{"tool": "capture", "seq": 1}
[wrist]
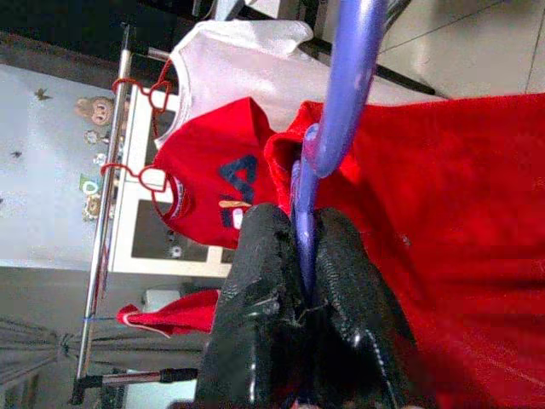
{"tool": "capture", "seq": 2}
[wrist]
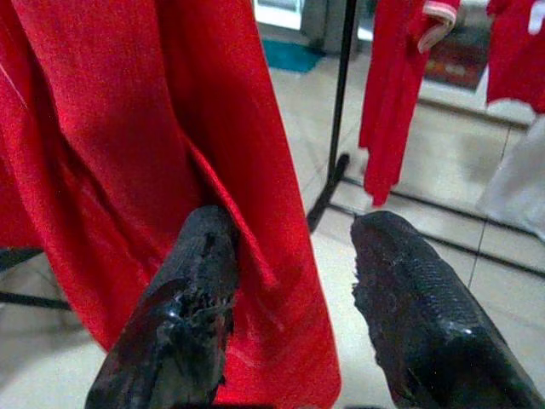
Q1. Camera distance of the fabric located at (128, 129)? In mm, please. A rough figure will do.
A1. approx. 83 mm

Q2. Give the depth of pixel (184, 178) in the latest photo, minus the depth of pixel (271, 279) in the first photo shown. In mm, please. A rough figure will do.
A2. 31 mm

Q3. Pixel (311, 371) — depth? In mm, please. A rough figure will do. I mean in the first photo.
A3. approx. 63 mm

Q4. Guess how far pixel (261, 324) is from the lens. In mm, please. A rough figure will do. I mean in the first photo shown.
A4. approx. 56 mm

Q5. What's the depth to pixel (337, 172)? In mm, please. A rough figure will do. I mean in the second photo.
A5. approx. 1161 mm

